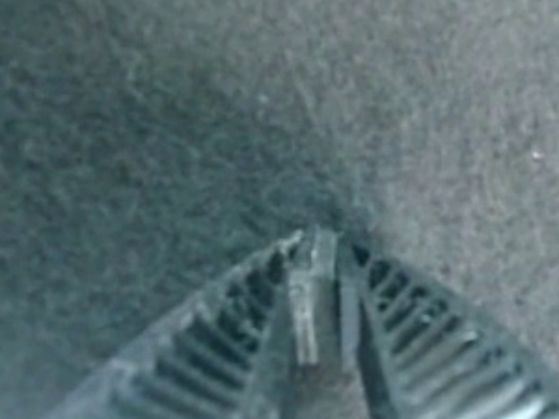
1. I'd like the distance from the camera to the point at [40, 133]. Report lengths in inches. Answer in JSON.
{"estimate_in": 4.3}
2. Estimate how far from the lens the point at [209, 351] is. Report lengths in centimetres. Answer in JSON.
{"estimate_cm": 9.8}
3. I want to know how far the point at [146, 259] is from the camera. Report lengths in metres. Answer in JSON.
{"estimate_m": 0.113}
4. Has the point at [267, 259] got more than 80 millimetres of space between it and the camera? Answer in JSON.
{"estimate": true}
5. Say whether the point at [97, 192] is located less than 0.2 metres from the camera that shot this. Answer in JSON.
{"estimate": true}
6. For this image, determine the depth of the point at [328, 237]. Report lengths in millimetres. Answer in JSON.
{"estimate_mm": 113}
